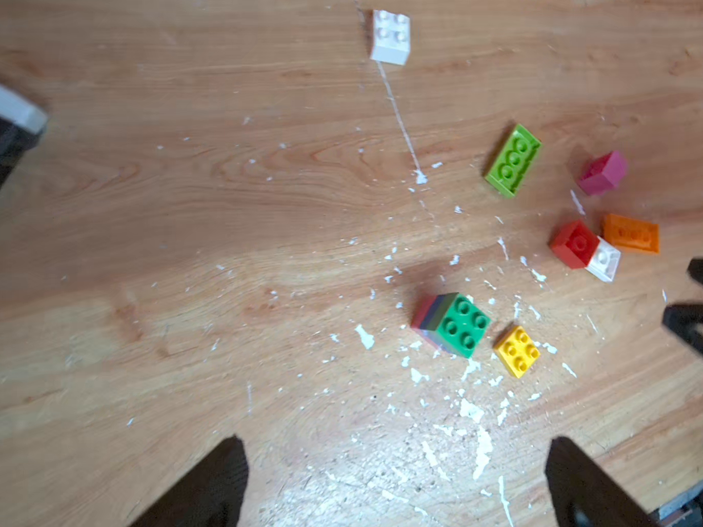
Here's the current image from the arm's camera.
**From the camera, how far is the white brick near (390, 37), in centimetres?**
29.5 centimetres

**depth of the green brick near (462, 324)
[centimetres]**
23.4 centimetres

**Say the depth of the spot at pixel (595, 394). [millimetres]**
307 millimetres

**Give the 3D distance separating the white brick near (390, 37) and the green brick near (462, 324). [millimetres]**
236 millimetres

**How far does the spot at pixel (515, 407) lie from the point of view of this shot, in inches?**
11.5 inches

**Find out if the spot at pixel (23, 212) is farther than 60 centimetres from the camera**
nope

